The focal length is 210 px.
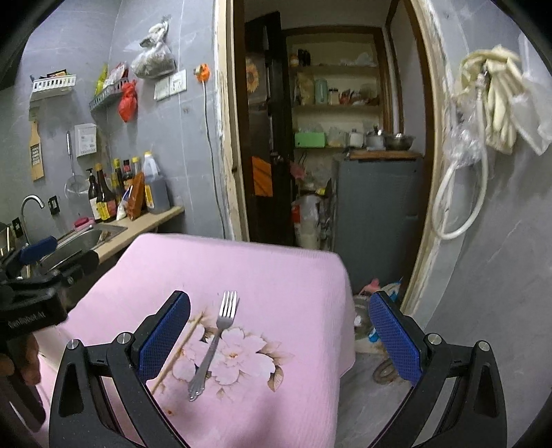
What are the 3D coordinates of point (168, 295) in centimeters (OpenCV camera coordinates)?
(-19.9, 11.5, 34.0)

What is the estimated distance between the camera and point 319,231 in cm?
169.8

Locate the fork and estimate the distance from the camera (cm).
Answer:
[212, 345], 24.8 cm

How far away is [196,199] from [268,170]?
30.69 inches

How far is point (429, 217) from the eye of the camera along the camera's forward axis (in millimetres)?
584

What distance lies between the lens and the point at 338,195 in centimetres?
97.7

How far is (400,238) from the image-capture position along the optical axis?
984 mm

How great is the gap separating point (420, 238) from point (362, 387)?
71.5 centimetres

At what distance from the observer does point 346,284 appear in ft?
1.17

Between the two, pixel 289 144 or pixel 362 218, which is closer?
pixel 362 218

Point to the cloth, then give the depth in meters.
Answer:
[276, 276], 0.370 meters

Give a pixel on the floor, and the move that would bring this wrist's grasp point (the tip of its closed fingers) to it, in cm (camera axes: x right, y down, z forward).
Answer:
[373,379], offset (45.4, 66.6, 62.4)

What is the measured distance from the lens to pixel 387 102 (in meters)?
1.33

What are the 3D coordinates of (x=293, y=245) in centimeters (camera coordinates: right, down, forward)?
(13.2, 10.9, 173.9)

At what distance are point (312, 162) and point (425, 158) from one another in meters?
1.36

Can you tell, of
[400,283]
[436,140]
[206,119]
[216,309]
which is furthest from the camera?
[400,283]

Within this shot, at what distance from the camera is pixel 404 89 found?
106.7 centimetres

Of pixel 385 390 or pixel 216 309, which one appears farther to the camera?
pixel 385 390

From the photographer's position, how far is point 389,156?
86.8cm

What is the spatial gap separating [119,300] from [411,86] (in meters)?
1.69
